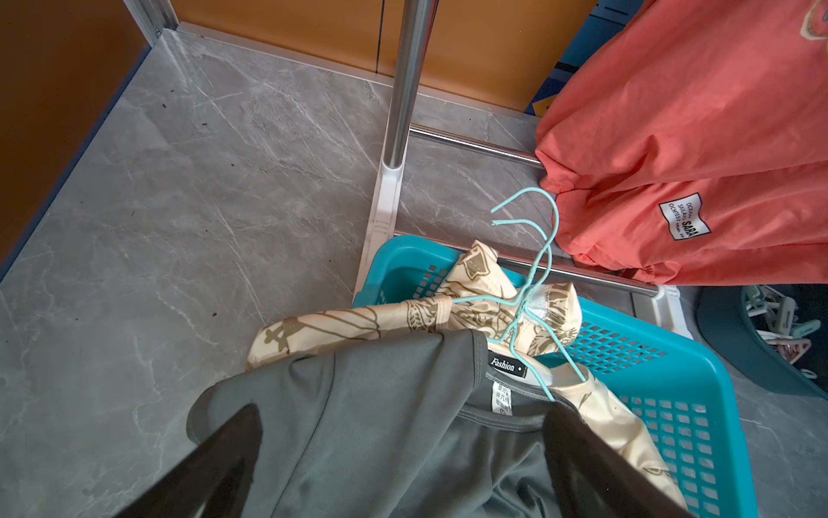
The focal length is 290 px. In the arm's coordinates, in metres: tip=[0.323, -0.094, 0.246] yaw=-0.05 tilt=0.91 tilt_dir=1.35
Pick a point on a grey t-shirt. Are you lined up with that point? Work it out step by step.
Grey t-shirt: pixel (381, 426)
Spot straight below the gripper: (370, 405)
Gap right in the picture ≈ 0.009 m
Gap up in the picture ≈ -0.013 m
Picture right, in the arm's axes = (cos(yaw), sin(yaw)) = (cos(-0.05), sin(-0.05)) = (0.999, -0.050)
Picture up, in the arm's axes = (-sin(yaw), cos(yaw)) = (0.050, 0.999)
Move = gap right × picture right + gap up × picture up = 0.009 × (0.999, -0.050) + (-0.013) × (0.050, 0.999) = (0.008, -0.013) m
Goal = tip + move = (0.323, -0.094) + (0.008, -0.013) = (0.331, -0.107) m
Distance to move = √(0.008² + (-0.013)²) = 0.015 m
Lined up (within 0.02 m)? 0.015 < 0.02, so yes
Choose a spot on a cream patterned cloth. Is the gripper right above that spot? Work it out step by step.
Cream patterned cloth: pixel (484, 277)
Spot straight below the gripper: (370, 405)
Gap right in the picture ≈ 0.093 m
Gap up in the picture ≈ 0.091 m
Picture right, in the arm's axes = (cos(yaw), sin(yaw)) = (cos(-0.05), sin(-0.05)) = (0.999, -0.050)
Picture up, in the arm's axes = (-sin(yaw), cos(yaw)) = (0.050, 0.999)
Move = gap right × picture right + gap up × picture up = 0.093 × (0.999, -0.050) + 0.091 × (0.050, 0.999) = (0.097, 0.086) m
Goal = tip + move = (0.323, -0.094) + (0.097, 0.086) = (0.420, -0.008) m
Distance to move = √(0.097² + 0.086²) = 0.130 m
Lined up (within 0.02 m)? 0.130 ≥ 0.02, so no
